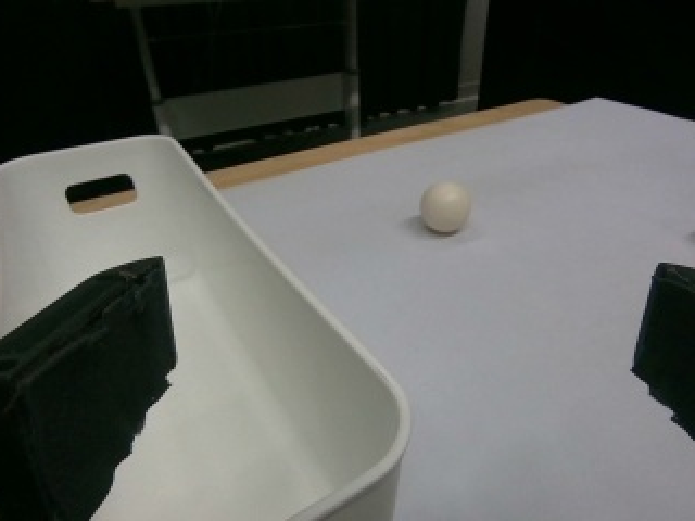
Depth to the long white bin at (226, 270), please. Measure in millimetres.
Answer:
246mm
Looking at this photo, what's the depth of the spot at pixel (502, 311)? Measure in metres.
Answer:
0.293m
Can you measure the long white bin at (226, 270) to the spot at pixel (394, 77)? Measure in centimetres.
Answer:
245.7cm
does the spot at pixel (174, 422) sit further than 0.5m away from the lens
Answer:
no
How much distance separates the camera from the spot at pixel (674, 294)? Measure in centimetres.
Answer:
6.6cm
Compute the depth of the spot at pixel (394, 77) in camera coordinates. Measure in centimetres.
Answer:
248.1cm
